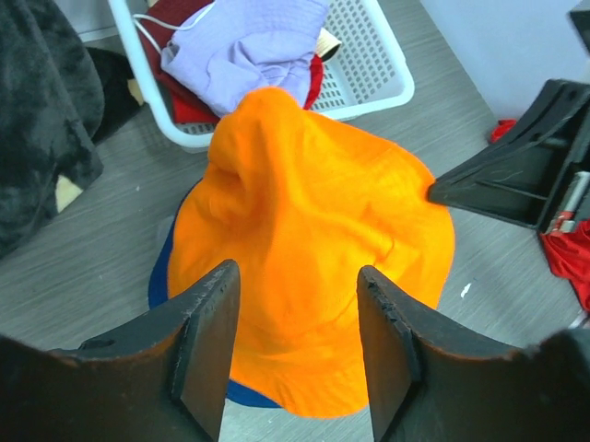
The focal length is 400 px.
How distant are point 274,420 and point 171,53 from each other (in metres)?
0.431

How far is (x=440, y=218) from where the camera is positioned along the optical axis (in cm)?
29.2

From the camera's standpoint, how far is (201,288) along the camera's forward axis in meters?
0.111

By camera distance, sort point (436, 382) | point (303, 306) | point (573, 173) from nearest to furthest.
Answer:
point (436, 382) → point (303, 306) → point (573, 173)

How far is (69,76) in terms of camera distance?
364 mm

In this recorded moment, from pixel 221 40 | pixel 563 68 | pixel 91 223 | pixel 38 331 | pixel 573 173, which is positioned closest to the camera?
pixel 573 173

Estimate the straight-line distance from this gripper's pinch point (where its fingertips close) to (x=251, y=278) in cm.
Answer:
7.5

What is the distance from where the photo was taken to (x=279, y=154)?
0.709 feet

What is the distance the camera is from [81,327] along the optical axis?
422 millimetres

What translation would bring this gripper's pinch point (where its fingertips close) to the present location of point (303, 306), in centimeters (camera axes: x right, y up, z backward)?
(0.4, -2.7, -6.5)

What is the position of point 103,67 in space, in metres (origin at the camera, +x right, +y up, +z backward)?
(-0.237, 0.190, -0.496)

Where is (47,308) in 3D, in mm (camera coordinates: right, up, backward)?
(-258, -91, -417)

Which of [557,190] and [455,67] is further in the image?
[455,67]

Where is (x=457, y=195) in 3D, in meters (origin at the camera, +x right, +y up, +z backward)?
(0.120, 0.019, -0.292)

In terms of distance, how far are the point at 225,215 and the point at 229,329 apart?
0.123m

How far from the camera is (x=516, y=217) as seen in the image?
28.7cm

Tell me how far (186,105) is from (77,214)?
17.5 cm

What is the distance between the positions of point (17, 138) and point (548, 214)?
38.7cm

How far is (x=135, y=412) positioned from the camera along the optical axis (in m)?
0.060

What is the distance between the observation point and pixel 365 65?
59.3 cm

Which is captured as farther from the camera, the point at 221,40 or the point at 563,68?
the point at 563,68

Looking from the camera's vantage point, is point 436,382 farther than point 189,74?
No

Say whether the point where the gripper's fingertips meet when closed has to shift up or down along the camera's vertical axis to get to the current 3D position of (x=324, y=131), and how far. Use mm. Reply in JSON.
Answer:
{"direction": "up", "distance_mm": 78}

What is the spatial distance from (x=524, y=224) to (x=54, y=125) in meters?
0.391

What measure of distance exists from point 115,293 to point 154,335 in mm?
406

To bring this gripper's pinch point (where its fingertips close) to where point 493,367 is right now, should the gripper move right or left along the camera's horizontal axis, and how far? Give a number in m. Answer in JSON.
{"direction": "right", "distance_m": 0.022}

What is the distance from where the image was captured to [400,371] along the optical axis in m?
0.081
